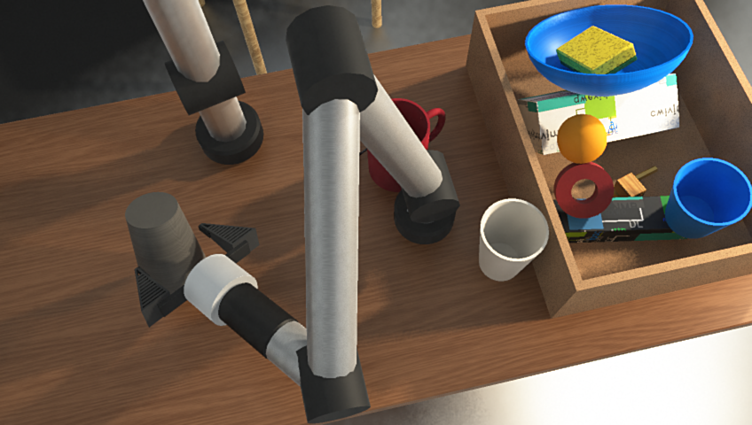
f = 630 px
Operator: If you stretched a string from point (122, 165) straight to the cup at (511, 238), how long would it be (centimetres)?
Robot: 55.1 cm
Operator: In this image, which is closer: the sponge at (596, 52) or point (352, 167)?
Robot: Point (352, 167)
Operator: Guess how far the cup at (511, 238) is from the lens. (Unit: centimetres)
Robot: 81.7 cm
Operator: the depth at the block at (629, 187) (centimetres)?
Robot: 83.1 cm
